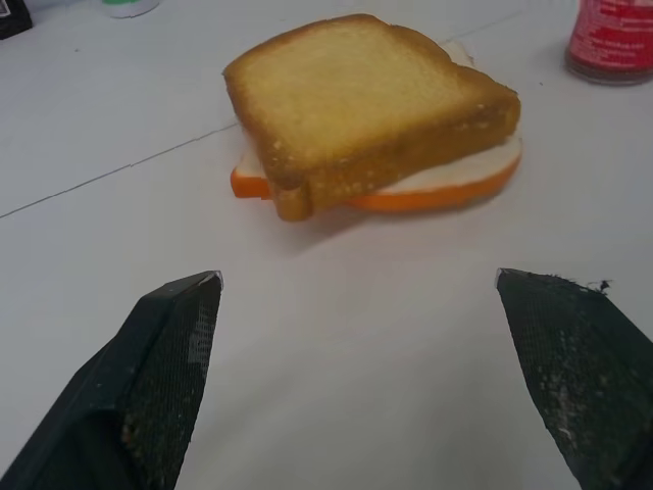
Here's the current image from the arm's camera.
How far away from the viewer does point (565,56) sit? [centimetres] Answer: 25.1 cm
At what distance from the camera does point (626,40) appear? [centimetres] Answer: 21.8 cm
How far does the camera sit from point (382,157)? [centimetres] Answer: 16.5 cm
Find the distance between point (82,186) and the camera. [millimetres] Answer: 239 mm
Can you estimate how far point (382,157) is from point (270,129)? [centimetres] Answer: 5.4 cm
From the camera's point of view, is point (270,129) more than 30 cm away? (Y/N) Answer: N
